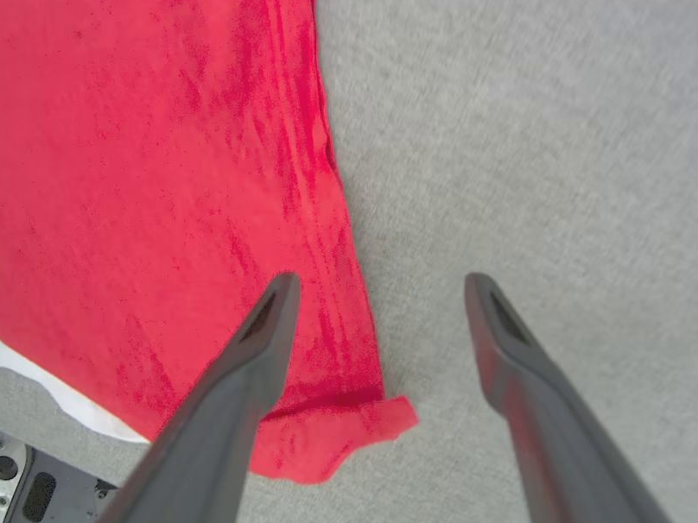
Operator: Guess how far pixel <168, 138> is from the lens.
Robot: 16.5 cm or so.
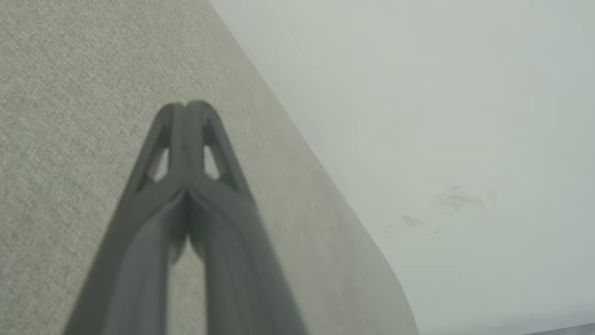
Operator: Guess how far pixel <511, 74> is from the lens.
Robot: 74.3 cm or so.
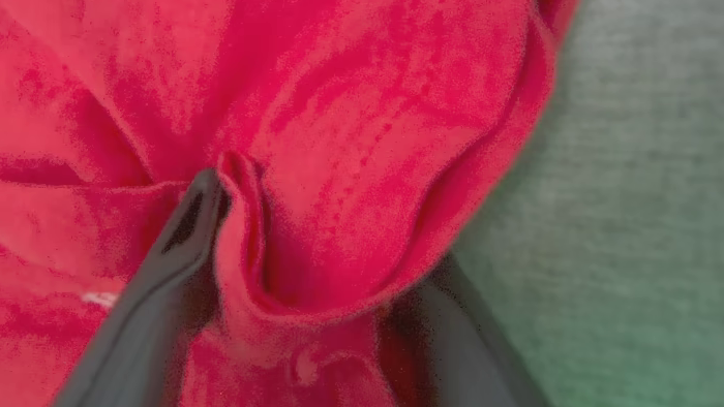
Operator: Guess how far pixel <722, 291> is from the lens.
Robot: 8.2 cm or so.
